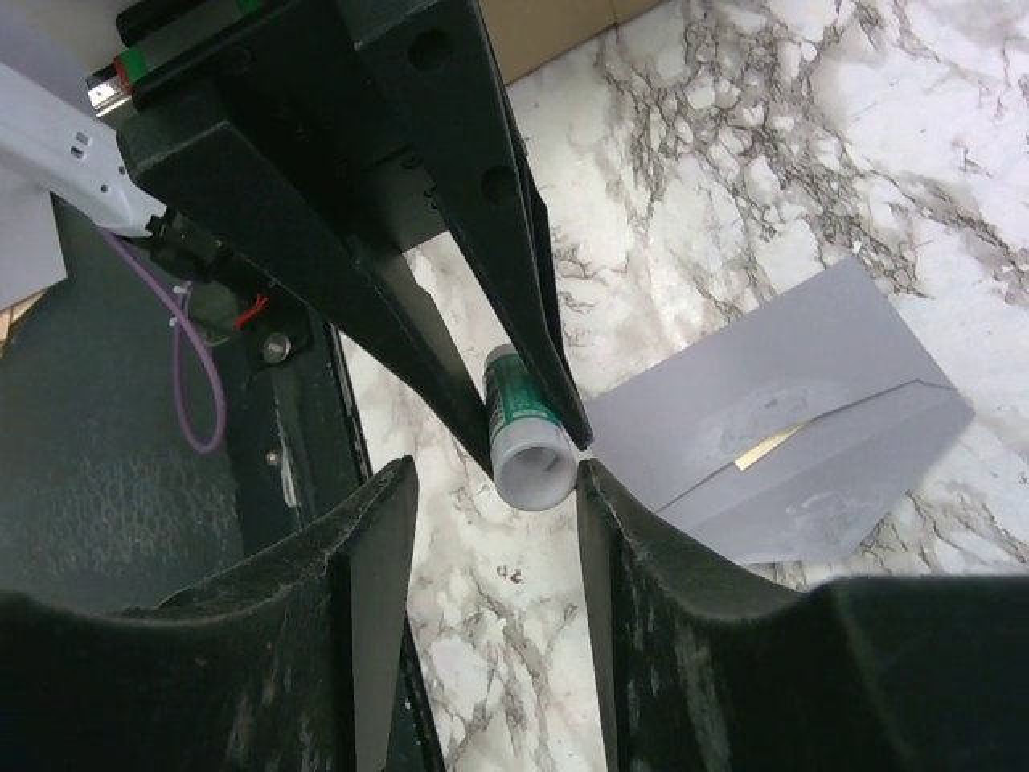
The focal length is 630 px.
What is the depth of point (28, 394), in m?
0.70
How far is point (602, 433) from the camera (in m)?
0.46
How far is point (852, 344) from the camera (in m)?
0.41
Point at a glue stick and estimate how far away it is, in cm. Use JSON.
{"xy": [531, 449], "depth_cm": 14.8}
